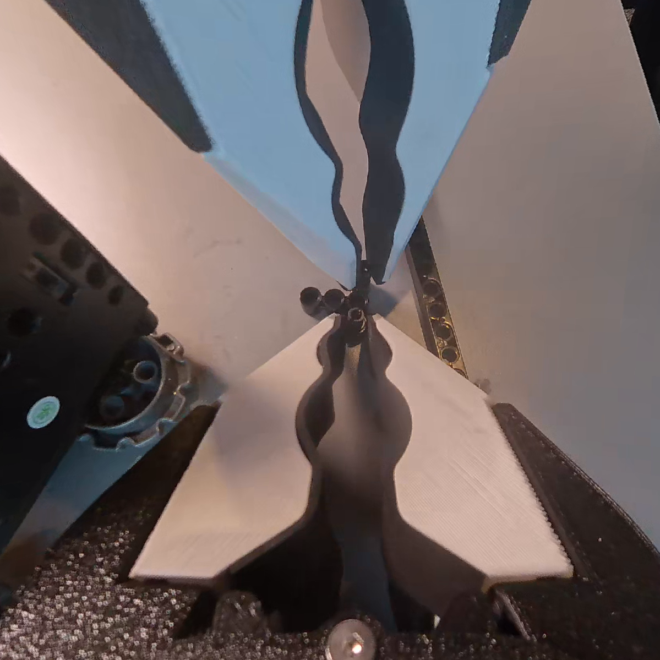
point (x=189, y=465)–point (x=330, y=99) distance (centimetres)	16.0
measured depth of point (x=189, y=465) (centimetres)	8.2
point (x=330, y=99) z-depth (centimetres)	18.8
